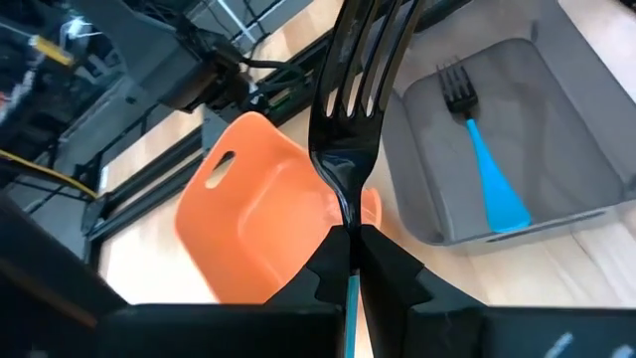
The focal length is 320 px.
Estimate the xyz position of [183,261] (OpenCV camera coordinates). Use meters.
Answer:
(-0.178, 0.102, 0.415)

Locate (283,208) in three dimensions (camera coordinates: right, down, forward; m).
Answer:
(-0.041, 0.028, 0.352)

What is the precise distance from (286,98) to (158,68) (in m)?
0.141

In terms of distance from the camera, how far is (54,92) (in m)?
1.538

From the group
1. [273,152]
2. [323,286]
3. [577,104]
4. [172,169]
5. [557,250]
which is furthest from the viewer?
[172,169]

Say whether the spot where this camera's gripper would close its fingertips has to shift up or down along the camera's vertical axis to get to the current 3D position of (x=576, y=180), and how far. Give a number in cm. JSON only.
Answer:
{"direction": "up", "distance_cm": 2.0}

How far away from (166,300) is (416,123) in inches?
14.47

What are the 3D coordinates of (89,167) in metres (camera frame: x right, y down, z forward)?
(-1.992, -0.127, 2.745)

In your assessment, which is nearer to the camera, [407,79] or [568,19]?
[568,19]

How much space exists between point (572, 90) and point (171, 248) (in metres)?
0.469

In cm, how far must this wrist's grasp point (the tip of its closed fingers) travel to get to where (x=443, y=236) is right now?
17.2

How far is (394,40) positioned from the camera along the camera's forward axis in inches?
4.03

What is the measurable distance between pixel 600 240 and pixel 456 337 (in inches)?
9.06

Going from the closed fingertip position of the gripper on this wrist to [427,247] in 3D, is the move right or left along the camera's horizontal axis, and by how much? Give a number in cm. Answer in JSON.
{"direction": "right", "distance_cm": 7.6}

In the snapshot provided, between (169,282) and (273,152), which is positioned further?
(169,282)

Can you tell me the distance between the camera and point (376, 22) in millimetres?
106

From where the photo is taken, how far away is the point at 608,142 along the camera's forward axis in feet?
0.710

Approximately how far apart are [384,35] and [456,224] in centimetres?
19.8

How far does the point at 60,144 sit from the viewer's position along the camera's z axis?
3320 mm

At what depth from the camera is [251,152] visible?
0.346 m

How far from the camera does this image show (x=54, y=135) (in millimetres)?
3300

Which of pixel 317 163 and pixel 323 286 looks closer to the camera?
pixel 323 286

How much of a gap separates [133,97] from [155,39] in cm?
297.8

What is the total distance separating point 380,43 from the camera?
0.315 feet

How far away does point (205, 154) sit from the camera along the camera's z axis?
0.428m

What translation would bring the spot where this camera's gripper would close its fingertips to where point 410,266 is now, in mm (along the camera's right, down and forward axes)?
(11, 0, -36)

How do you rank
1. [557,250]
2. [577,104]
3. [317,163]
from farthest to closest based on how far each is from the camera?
[577,104] > [557,250] > [317,163]
